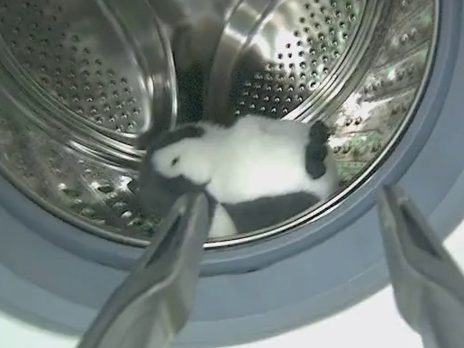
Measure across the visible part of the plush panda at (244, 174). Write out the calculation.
Actual size ≈ 20.4 cm
Opposite edges: (139, 190), (334, 162)
Size in the image = √((334 - 139)² + (190 - 162)²) = 197 px
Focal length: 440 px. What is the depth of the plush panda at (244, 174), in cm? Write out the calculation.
Distance = focal length × actual size / size in the image = 440 × 20.4 / 197 = 45.6 cm
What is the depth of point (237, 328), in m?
0.298
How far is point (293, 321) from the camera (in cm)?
30.6
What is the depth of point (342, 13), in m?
0.574
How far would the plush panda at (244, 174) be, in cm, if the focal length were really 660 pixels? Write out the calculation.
Distance = focal length × actual size / size in the image = 660 × 20.4 / 197 = 68.3 cm
